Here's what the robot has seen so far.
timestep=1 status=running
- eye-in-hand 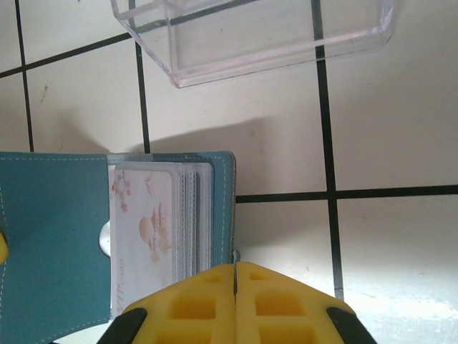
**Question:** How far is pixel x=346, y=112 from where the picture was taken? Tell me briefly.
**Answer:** Around 12.6 cm.

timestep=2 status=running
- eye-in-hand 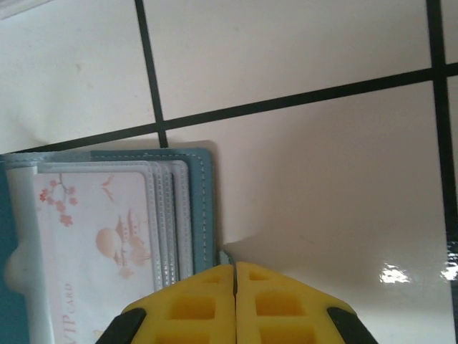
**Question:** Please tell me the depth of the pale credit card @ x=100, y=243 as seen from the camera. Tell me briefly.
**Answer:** Approximately 11.8 cm.

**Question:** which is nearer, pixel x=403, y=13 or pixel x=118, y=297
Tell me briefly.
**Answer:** pixel x=403, y=13

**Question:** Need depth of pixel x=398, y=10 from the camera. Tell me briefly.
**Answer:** About 8.8 cm.

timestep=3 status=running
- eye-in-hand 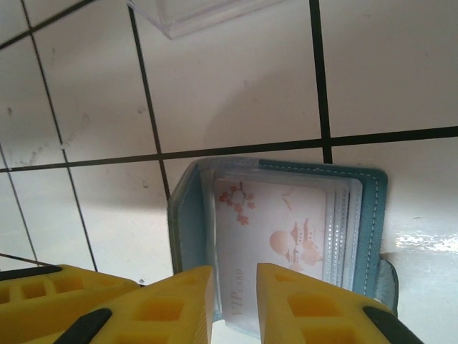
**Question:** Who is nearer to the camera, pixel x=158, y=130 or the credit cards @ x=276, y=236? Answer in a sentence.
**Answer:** The nearer one is the credit cards @ x=276, y=236.

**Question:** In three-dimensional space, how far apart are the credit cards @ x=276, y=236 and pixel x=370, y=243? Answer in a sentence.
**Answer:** The distance is about 4.3 cm.

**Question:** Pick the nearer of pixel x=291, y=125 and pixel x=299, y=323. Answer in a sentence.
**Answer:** Pixel x=299, y=323 is nearer.

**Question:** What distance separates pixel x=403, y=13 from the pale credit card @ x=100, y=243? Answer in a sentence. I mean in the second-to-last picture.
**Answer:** It comes to 13.8 cm.

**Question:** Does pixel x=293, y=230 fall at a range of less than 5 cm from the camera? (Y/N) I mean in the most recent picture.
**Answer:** N

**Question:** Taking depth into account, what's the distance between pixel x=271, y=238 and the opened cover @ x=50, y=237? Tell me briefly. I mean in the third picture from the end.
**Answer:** Best guess: 11.2 cm.

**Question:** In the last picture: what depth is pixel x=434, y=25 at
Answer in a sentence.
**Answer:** The depth is 10.0 cm.

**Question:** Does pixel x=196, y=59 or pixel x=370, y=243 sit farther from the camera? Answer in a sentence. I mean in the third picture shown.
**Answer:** It's pixel x=196, y=59.

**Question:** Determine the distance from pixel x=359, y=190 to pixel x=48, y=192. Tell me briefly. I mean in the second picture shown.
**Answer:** About 12.7 cm.

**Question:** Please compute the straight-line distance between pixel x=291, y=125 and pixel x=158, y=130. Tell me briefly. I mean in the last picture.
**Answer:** Approximately 8.2 cm.

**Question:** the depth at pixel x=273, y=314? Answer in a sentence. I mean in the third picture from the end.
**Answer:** It's 7.1 cm away.

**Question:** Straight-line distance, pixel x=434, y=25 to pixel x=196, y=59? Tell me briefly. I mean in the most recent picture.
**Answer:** About 10.2 cm, straight-line.

